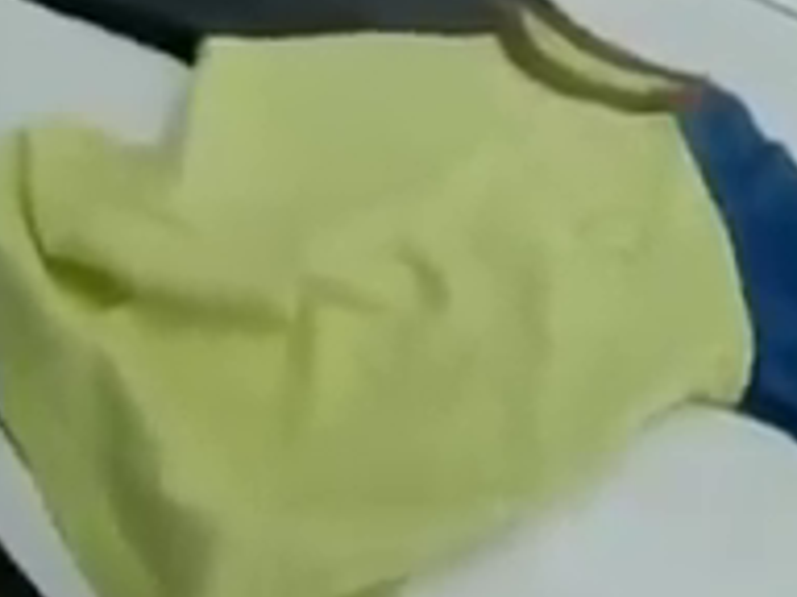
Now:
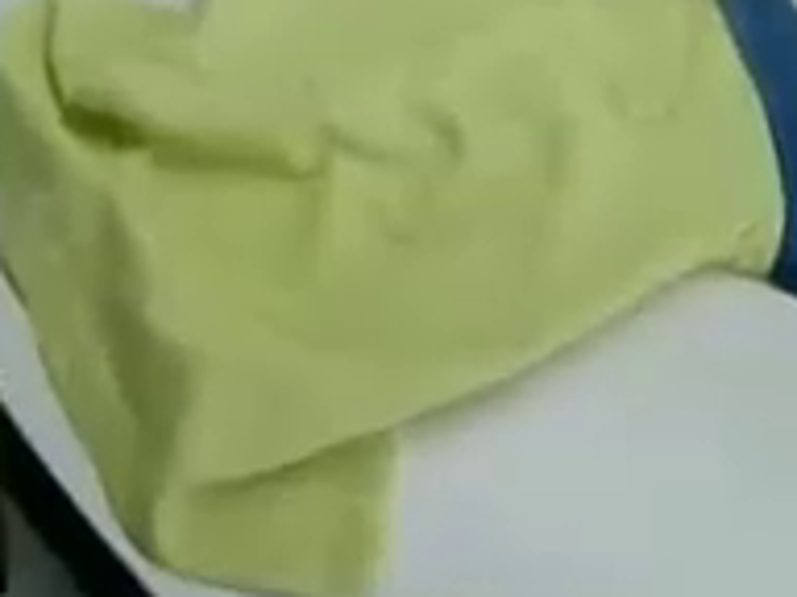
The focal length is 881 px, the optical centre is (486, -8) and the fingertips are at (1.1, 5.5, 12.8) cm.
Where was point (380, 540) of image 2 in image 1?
out of view
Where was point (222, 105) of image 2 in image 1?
[204, 257]
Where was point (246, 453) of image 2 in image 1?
out of view
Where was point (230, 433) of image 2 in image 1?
[243, 590]
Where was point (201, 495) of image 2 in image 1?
out of view
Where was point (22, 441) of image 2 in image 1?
[39, 593]
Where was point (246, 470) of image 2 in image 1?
out of view
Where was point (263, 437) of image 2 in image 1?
[275, 592]
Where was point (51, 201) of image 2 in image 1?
[47, 364]
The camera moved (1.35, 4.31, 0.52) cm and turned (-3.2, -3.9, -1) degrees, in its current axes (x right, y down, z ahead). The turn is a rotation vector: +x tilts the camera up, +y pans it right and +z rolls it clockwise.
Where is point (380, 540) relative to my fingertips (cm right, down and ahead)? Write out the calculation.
In image 1: out of view, so can't triangulate
Depth by eye ~ 22.1 cm
Right of the camera ~ -3.1 cm
Down from the camera ~ 16.2 cm
From the fingertips = (right, down, depth) - fingertips = (-3.1, 16.2, 22.1) - (1.1, 5.5, 12.8) = (-4.2, 10.7, 9.3) cm
Would closing now pinch that exact spot? no
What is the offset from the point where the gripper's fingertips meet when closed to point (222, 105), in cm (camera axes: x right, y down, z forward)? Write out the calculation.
In image 1: (204, 257)
Lens distortion: too large to triangulate
Depth by eye ~ 35.2 cm
Right of the camera ~ -11.0 cm
Down from the camera ~ 4.7 cm
From the fingertips = (right, down, depth) - fingertips = (-11.0, 4.7, 35.2) - (1.1, 5.5, 12.8) = (-12.1, -0.8, 22.4) cm
Would closing now pinch that exact spot? no
